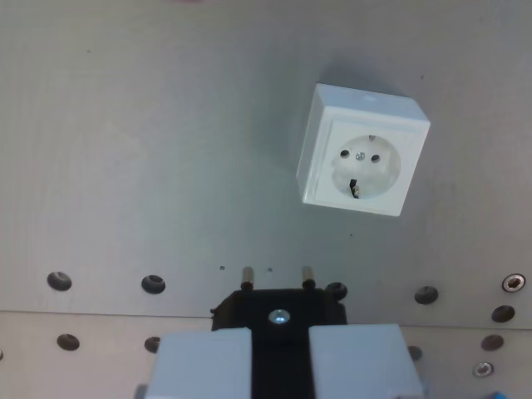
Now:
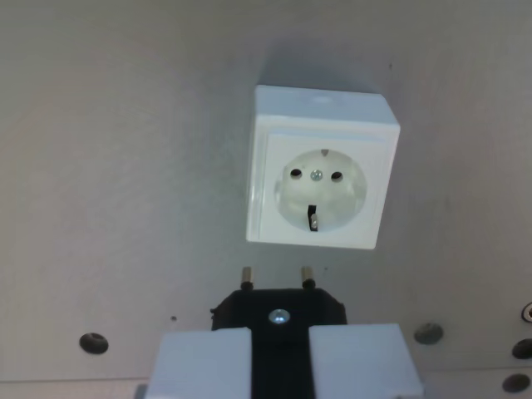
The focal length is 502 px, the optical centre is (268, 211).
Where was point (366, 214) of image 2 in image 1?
[397, 188]
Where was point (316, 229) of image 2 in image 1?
[357, 196]
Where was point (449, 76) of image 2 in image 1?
[465, 88]
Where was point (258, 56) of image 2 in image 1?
[321, 60]
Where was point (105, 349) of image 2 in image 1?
[163, 289]
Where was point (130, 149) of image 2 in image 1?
[210, 125]
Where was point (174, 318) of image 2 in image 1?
[222, 268]
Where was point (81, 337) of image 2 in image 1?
[143, 279]
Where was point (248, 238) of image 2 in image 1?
[304, 200]
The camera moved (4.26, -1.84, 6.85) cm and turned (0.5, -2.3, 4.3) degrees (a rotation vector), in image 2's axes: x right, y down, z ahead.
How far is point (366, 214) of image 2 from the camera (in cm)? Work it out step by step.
In image 1: (397, 188)
Lens distortion: small
Corrected for the turn = (397, 188) rotated by (-0.5, 2.3, -4.3) degrees = (417, 182)
Disparity in x = 417 − 366 = 51 px
Pixels from centre = 417 − 268 = 149 px
Depth = (focal length × move right − pixels from centre × move ahead) ÷ disparity = (502 × 4.26 − 149 × 6.85) ÷ 51 = (2138.52 − 1020.65) ÷ 51 = 1117.87 ÷ 51 = 21.9 cm
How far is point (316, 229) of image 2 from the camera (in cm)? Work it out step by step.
In image 1: (357, 196)
Lens distortion: small
Corrected for the turn = (357, 196) rotated by (-0.5, 2.3, -4.3) degrees = (377, 193)
Disparity in x = 377 − 316 = 61 px
Pixels from centre = 377 − 268 = 109 px
Depth = (focal length × move right − pixels from centre × move ahead) ÷ disparity = (502 × 4.26 − 109 × 6.85) ÷ 61 = (2138.52 − 746.65) ÷ 61 = 1391.87 ÷ 61 = 22.8 cm
